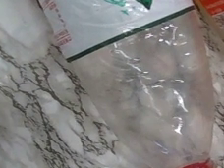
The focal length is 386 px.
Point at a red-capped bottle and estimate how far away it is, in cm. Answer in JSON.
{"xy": [126, 26], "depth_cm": 16.8}
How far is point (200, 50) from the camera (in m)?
0.192
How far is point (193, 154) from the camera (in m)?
0.205
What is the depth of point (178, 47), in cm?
18.1
